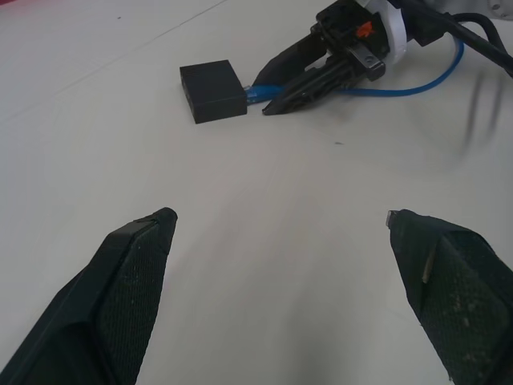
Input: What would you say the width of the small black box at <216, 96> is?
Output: 4.5 centimetres
